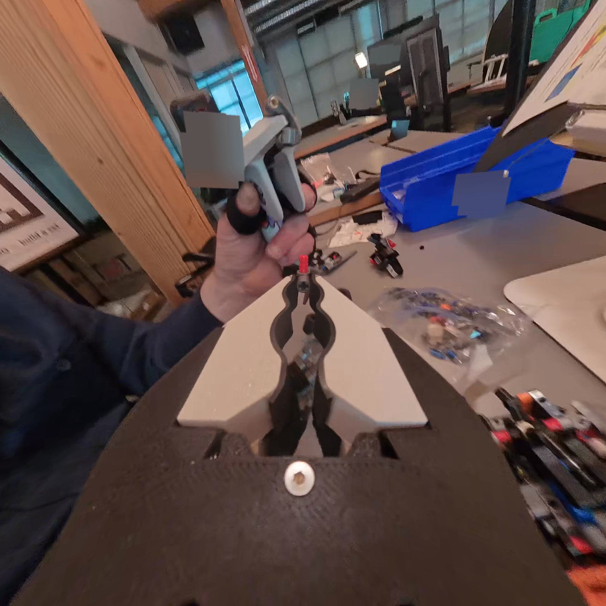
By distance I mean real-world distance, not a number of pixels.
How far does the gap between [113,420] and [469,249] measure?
58.7 cm

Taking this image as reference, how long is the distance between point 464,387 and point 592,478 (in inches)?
4.20

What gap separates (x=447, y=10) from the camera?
16.357ft

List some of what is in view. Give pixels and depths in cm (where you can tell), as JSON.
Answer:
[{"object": "blue bin", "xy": [459, 174]}, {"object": "small grey connector", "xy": [302, 284], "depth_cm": 13.6}, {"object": "red axle", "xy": [303, 262], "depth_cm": 14.0}, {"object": "partly built model", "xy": [550, 442], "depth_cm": 15.0}, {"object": "small black sub-assembly", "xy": [385, 255], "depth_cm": 43.7}]

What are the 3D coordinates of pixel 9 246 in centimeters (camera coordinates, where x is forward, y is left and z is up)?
(57.6, 66.5, 12.8)

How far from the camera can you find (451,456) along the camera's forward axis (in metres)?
0.06

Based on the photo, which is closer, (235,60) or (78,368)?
(78,368)

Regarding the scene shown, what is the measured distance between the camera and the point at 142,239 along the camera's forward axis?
0.66 metres

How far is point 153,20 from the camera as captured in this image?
3823mm

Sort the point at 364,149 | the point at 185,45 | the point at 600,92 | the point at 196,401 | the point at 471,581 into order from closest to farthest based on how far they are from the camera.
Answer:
the point at 471,581, the point at 196,401, the point at 600,92, the point at 364,149, the point at 185,45

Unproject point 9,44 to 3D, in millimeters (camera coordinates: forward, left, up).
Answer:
(451, 520, 458)

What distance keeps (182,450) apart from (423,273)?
426 mm

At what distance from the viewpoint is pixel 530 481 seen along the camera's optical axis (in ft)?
0.50

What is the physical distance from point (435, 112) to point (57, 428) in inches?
215.69

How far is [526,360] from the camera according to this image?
25.1 cm

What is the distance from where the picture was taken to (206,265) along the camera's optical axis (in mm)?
644

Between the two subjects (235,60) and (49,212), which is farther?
(235,60)

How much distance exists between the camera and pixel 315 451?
25.2 cm
